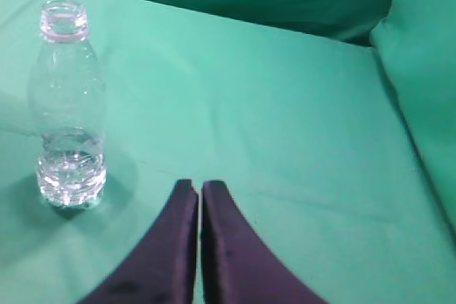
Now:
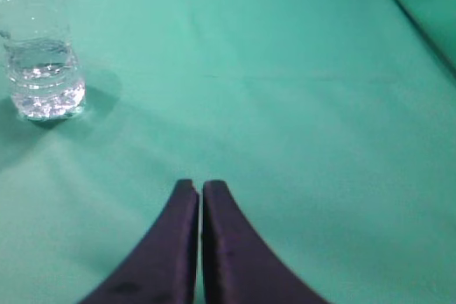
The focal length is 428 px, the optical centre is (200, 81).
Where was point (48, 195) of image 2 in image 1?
[57, 296]
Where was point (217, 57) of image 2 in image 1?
[230, 162]
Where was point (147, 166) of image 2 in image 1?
hidden
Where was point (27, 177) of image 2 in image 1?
[41, 271]
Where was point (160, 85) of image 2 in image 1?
[173, 185]
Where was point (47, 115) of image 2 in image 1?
[67, 202]
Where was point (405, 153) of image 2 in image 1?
out of view
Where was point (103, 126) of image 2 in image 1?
[116, 225]
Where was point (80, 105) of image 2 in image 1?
[97, 196]
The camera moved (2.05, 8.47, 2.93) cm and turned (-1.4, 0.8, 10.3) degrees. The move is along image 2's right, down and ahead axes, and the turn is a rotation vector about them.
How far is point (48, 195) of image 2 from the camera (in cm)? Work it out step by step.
Same point in image 1: (57, 296)
Lens distortion: small
Corrected for the turn = (57, 296) rotated by (1.4, -0.8, -10.3) degrees = (92, 306)
Disparity in y = 306 − 195 = 111 px
Pixels from centre = 306 − 81 = 225 px
Depth = (focal length × move down − pixels from centre × move ahead) / disparity = (428 × 8.47 − 225 × 2.93) / 111 = (3625.16 − 659.25) / 111 = 2965.91 / 111 = 26.7 cm
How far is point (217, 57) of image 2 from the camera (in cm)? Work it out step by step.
Same point in image 1: (230, 162)
Lens distortion: small
Corrected for the turn = (230, 162) rotated by (1.4, -0.8, -10.3) degrees = (237, 145)
Disparity in y = 145 − 57 = 88 px
Pixels from centre = 145 − 81 = 64 px
Depth = (focal length × move down − pixels from centre × move ahead) / disparity = (428 × 8.47 − 64 × 2.93) / 88 = (3625.16 − 187.52) / 88 = 3437.64 / 88 = 39.1 cm
